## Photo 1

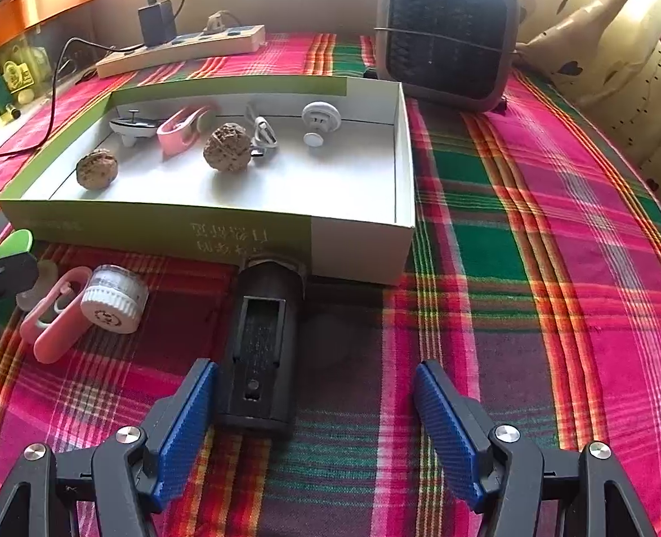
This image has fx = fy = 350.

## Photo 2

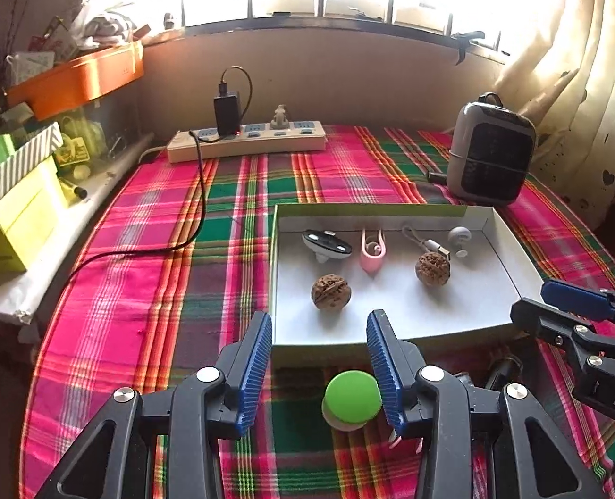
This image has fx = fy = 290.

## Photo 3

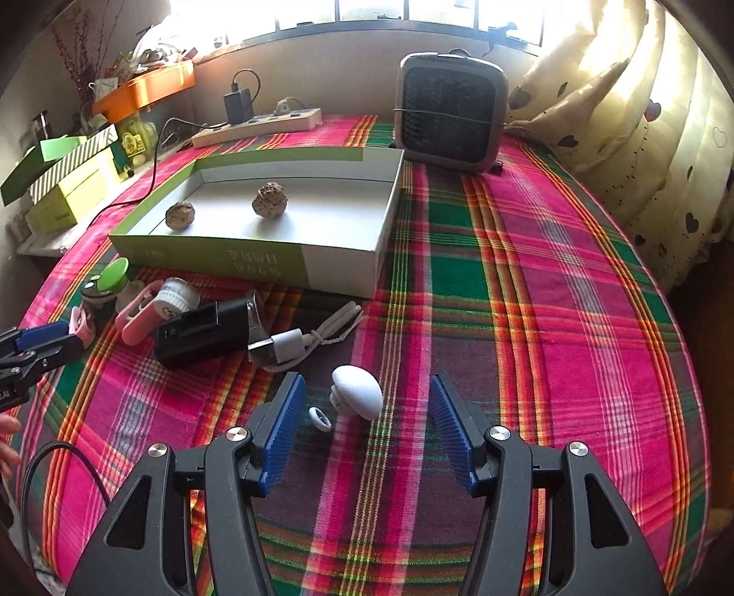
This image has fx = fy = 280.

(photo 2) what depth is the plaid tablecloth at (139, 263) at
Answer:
0.258 m
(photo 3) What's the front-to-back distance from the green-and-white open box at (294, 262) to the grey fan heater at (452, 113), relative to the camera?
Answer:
0.075 m
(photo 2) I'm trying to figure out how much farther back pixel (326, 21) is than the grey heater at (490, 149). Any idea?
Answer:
0.142 m
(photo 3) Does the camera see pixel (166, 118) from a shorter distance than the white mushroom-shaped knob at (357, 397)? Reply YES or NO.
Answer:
NO
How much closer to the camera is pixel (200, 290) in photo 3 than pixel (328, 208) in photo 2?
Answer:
0.105 m
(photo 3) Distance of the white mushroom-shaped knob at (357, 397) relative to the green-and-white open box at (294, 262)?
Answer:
0.081 m
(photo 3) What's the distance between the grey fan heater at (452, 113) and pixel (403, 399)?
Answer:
0.264 m
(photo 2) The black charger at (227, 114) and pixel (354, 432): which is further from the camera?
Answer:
the black charger at (227, 114)
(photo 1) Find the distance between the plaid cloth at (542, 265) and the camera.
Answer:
0.160 m
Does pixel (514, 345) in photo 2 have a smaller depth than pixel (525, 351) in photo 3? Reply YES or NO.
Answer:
NO
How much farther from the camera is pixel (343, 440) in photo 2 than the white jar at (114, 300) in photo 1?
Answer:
0.042 m
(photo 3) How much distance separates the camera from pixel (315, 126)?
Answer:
0.410 m
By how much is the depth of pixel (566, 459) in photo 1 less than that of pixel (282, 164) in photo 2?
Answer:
0.339 m
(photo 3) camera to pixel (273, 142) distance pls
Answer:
0.365 m
